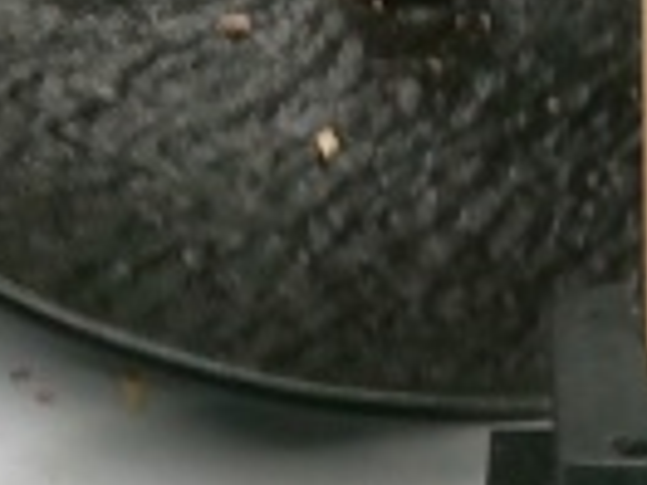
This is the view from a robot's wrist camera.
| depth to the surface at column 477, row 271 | 15.3 cm |
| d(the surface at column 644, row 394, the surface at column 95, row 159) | 9.5 cm |
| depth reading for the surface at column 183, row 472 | 14.3 cm |
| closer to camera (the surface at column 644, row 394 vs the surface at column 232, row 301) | The surface at column 644, row 394 |
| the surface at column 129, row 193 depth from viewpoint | 15.2 cm |
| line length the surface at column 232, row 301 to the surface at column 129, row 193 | 2.4 cm |
